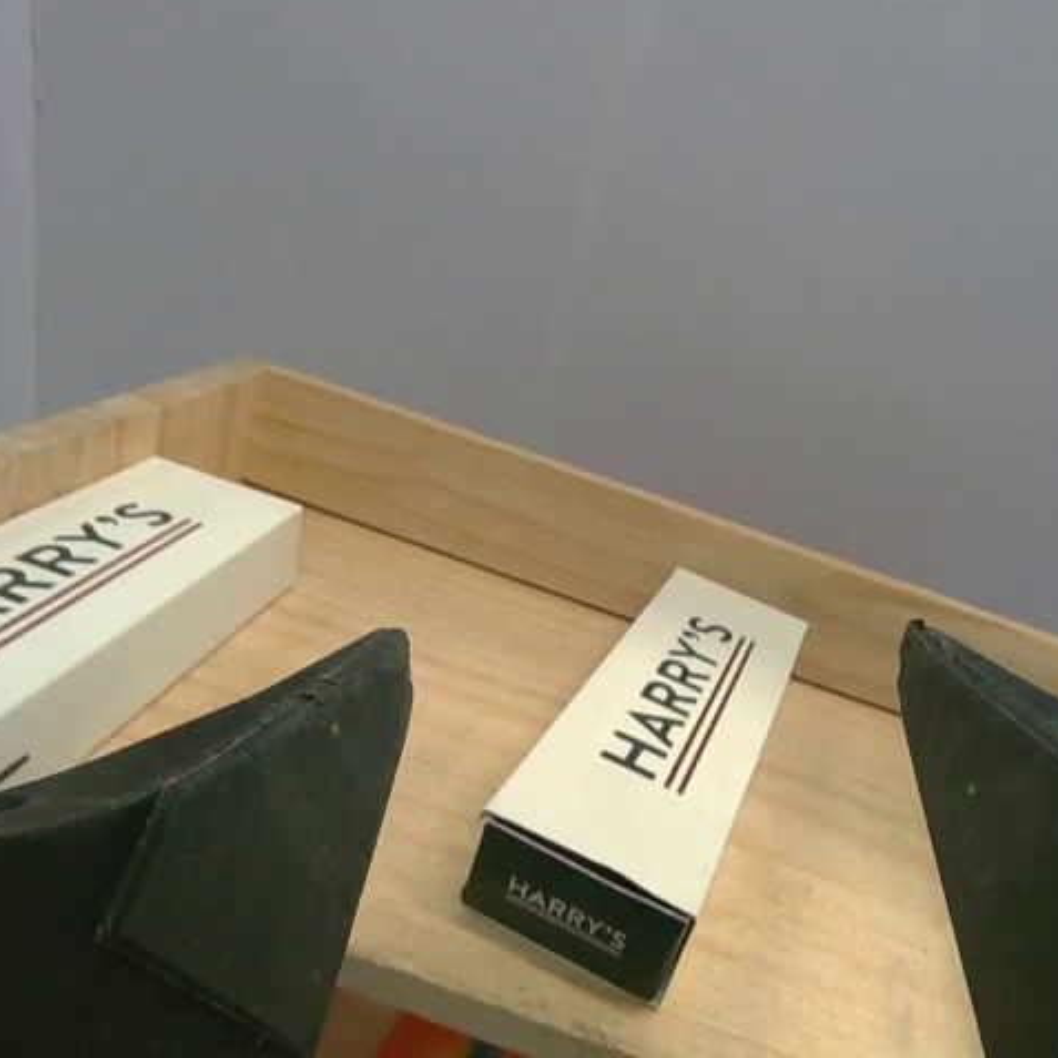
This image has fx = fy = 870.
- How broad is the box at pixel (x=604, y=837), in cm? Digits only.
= 5.5
